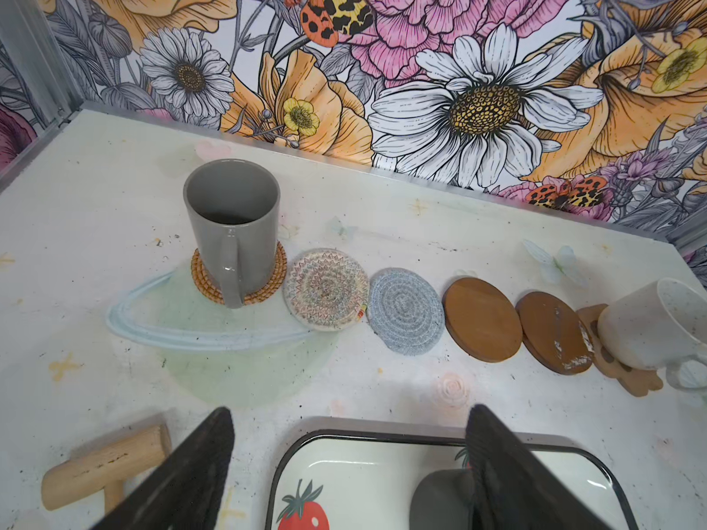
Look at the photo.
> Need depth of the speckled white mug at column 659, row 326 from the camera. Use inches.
14.0 in.
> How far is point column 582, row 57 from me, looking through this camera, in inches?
15.8 in.
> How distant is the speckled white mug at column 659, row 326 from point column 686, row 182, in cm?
39.9 cm.
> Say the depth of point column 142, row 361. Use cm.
28.4 cm.
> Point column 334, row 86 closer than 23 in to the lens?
Yes.
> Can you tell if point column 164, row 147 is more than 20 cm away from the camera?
Yes.
